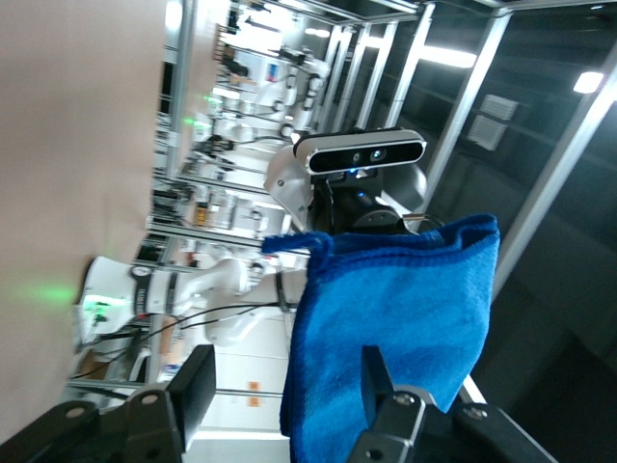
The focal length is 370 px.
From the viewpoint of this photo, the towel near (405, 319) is 191 mm away.
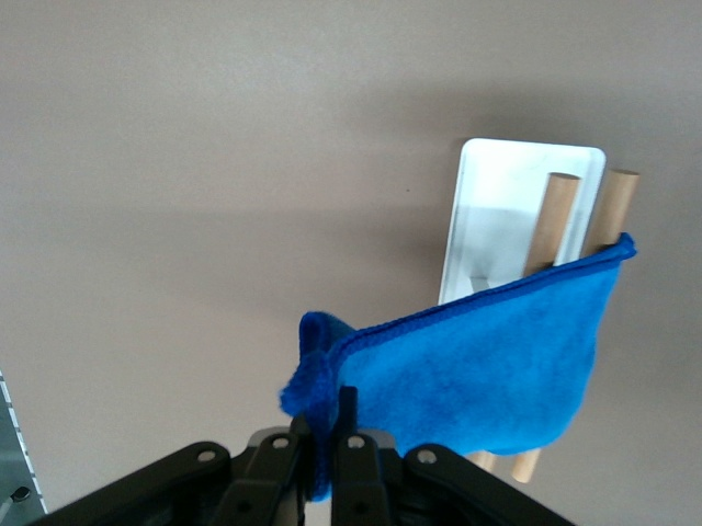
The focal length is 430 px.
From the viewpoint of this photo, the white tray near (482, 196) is 340 mm away.
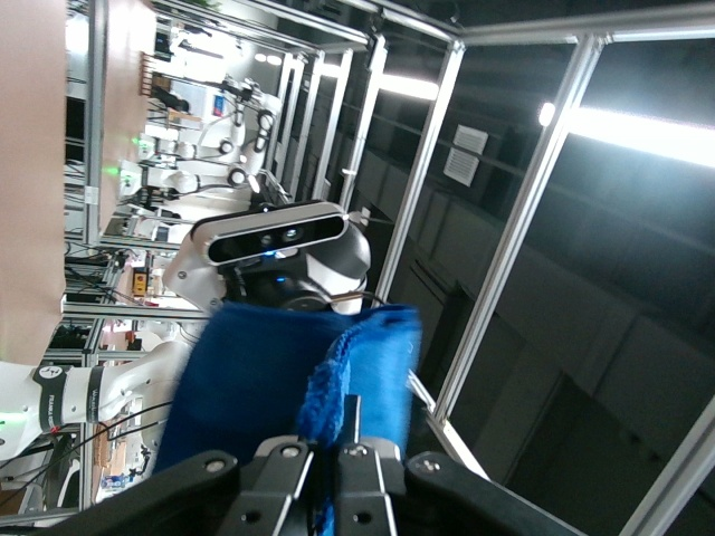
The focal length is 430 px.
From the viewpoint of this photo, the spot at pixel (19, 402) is 811 mm away.
